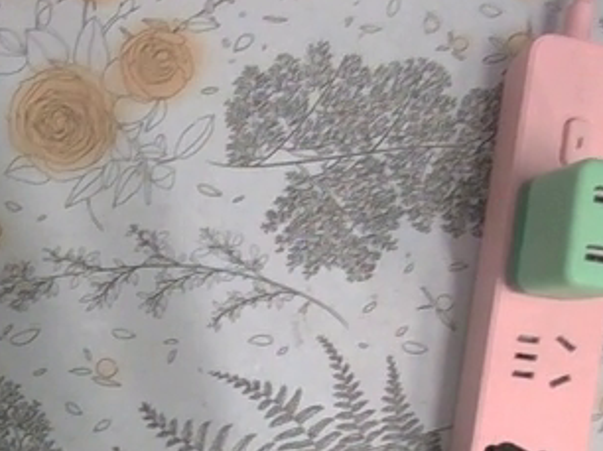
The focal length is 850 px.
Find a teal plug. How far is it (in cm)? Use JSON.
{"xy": [586, 203], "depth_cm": 25.6}
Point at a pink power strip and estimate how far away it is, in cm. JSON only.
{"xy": [574, 75], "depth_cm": 30.2}
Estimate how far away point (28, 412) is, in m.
0.314
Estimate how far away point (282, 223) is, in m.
0.321
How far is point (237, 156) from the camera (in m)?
0.319
